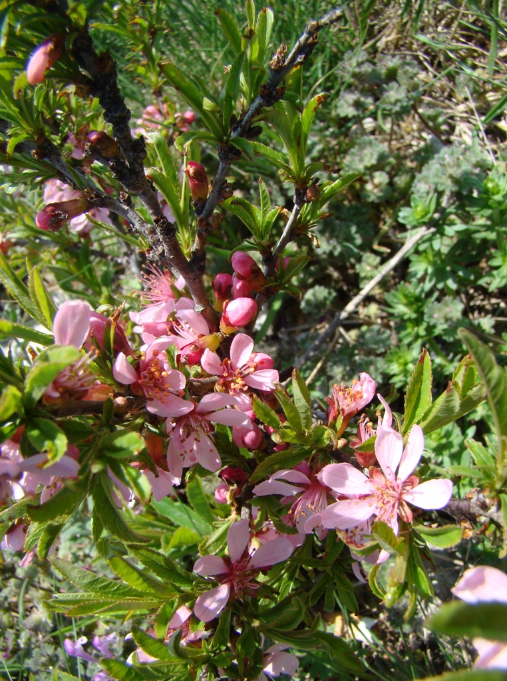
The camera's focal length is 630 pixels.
Grasp planning: width of the pink flower @ (384, 484) in m?
0.026
